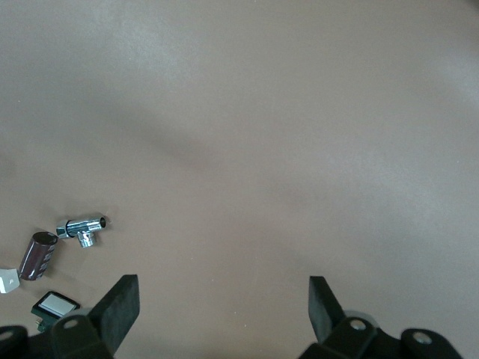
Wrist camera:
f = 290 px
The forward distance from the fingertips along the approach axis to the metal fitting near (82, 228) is 8.2 in.
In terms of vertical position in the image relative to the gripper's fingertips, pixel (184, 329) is further down.
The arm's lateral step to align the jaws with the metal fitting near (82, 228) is 7.7 in left.
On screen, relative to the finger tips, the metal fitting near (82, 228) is higher.
